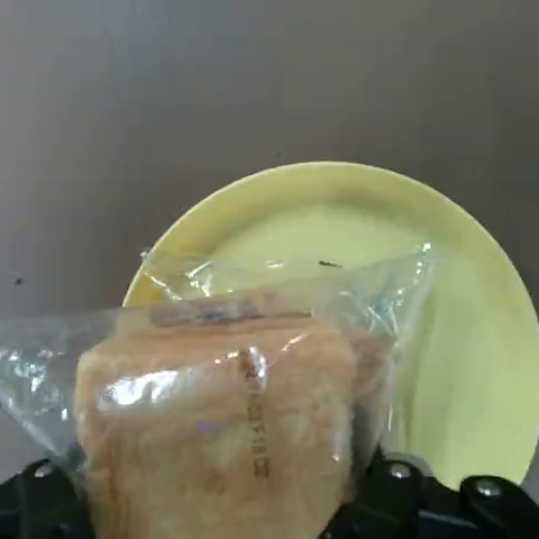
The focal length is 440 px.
The forward distance from the fingertips along the approach axis to the yellow plate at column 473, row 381 is 4.2 centimetres.
The side of the gripper that the yellow plate is on is the right.
